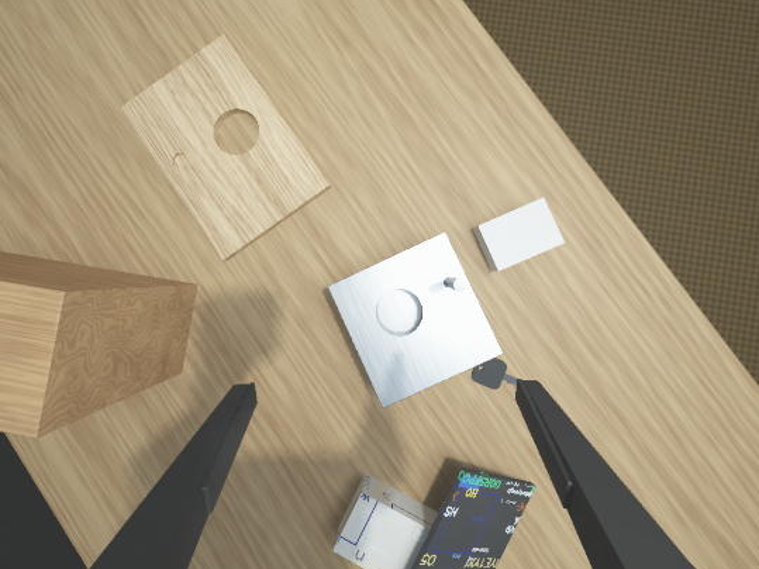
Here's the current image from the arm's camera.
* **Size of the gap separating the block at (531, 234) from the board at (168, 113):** 12.5 centimetres
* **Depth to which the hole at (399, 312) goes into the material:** 2.3 centimetres
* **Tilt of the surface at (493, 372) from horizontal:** 0°
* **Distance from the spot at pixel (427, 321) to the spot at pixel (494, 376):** 9.2 centimetres
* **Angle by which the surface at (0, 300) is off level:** 0°
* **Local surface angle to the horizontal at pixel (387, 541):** 0°
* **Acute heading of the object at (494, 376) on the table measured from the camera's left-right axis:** 22°
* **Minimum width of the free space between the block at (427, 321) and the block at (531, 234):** 2.8 centimetres
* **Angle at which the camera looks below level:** 86°
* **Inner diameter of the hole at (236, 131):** 4.0 centimetres
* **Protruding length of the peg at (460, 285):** 6.5 centimetres
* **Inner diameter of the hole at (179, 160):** 1.3 centimetres
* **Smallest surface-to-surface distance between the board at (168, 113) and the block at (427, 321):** 7.2 centimetres
